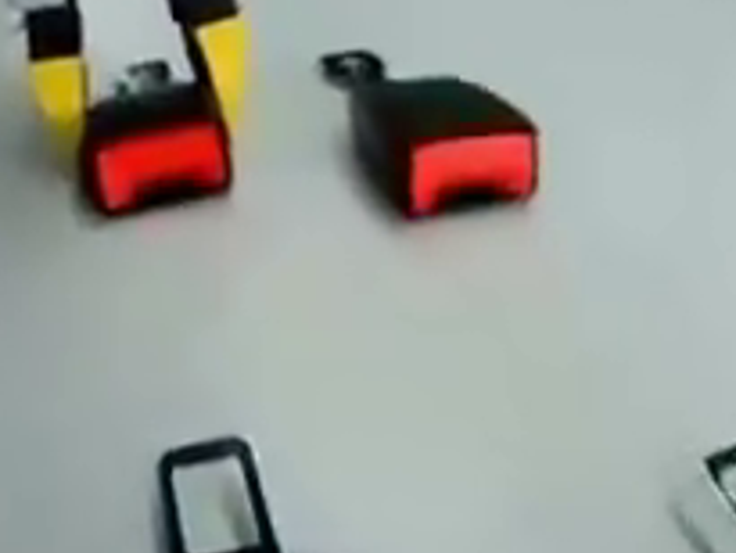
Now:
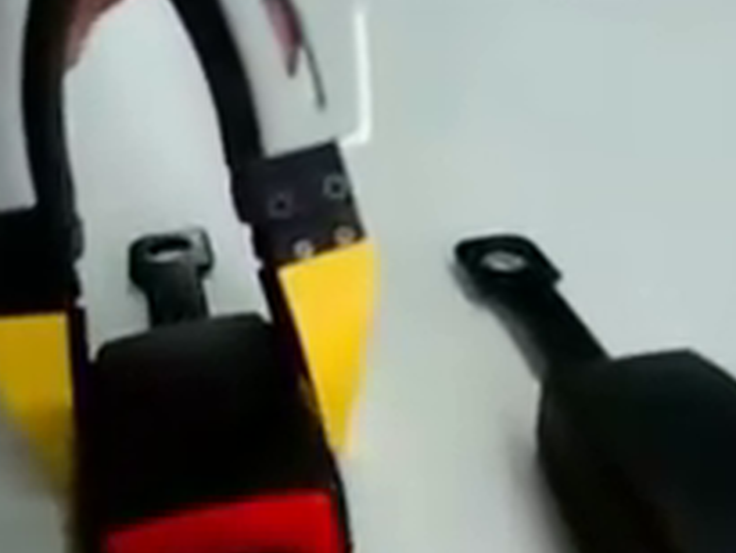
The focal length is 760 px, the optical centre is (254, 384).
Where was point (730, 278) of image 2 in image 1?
[519, 70]
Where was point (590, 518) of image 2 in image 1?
[370, 147]
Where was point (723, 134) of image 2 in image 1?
[555, 2]
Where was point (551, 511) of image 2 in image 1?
[358, 162]
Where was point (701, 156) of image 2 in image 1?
[529, 13]
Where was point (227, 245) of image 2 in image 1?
[174, 71]
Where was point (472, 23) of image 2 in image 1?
out of view
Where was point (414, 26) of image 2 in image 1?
out of view
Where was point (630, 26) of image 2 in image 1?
out of view
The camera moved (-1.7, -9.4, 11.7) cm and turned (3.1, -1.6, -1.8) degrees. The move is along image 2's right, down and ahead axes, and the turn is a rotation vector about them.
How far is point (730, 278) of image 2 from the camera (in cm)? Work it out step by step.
In image 1: (519, 70)
Lens distortion: too large to triangulate
Depth by eye ≈ 21.6 cm
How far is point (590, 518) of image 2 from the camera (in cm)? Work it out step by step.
In image 1: (370, 147)
Lens distortion: too large to triangulate
Depth by eye ≈ 13.9 cm
